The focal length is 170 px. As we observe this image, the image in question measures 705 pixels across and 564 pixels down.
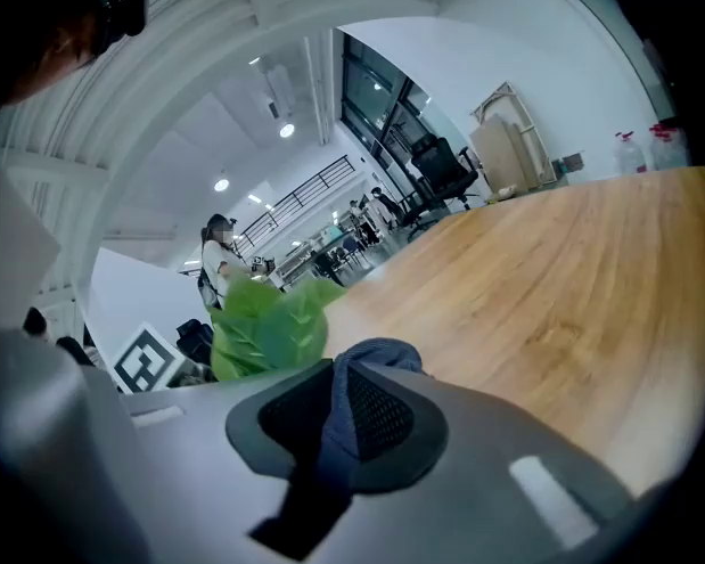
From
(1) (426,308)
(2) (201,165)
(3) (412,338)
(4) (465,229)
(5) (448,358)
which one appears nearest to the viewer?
(5) (448,358)

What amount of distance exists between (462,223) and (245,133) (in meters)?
6.65

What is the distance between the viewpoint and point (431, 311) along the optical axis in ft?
1.02

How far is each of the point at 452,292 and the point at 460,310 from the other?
64 millimetres

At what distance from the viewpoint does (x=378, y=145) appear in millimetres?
4501

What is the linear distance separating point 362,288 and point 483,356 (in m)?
0.59

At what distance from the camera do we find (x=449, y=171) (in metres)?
1.77

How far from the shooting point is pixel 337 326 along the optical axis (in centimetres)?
55.9

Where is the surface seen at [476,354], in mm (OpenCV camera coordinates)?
(151, 89, 176)

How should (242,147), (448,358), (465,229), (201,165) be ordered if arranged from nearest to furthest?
(448,358)
(465,229)
(201,165)
(242,147)

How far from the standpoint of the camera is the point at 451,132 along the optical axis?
7.510 feet

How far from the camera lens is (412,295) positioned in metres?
0.41

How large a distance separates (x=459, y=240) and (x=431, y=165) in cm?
204.8

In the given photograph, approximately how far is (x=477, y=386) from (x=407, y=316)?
0.703ft

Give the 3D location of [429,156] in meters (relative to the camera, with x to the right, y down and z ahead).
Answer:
(1.009, -1.597, 1.810)

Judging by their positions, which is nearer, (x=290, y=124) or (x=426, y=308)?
(x=426, y=308)

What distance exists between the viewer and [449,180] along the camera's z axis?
73.69 inches

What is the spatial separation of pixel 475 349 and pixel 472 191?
2.86 meters

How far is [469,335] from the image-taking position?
0.680ft

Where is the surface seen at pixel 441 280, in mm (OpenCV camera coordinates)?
(207, -2, 378)

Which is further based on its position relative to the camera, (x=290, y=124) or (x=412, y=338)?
(x=290, y=124)

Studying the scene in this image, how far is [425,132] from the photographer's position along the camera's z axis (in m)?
2.81

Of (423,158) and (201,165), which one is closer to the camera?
(423,158)
